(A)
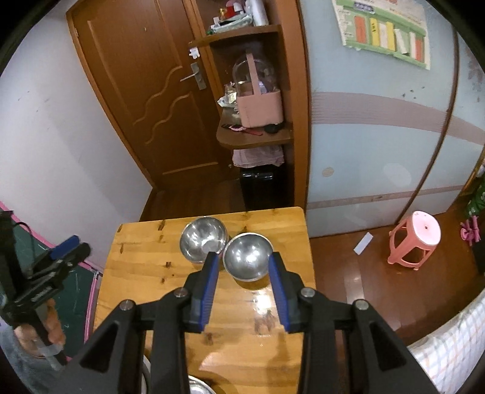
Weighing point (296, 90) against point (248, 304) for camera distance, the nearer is point (248, 304).
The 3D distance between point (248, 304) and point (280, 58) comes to 0.68 m.
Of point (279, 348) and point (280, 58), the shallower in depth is point (279, 348).
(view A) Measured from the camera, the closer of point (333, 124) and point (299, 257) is point (299, 257).
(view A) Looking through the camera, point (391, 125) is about 0.48 m away.
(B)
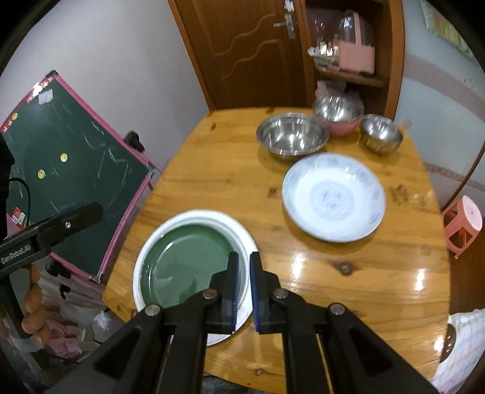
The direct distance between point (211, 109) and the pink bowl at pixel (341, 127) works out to 1.48 m.
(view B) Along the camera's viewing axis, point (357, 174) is 0.29 m out.
